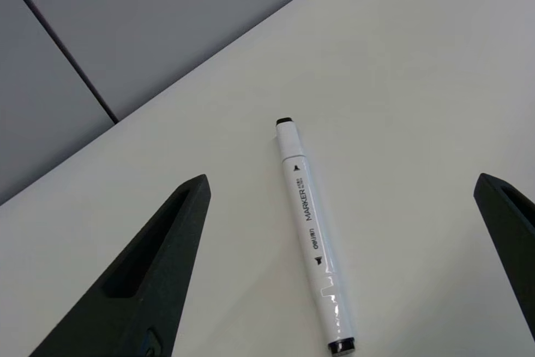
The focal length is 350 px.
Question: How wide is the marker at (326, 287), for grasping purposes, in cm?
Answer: Around 1.5 centimetres.

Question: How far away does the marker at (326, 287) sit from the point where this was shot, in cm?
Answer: Around 17.9 centimetres.

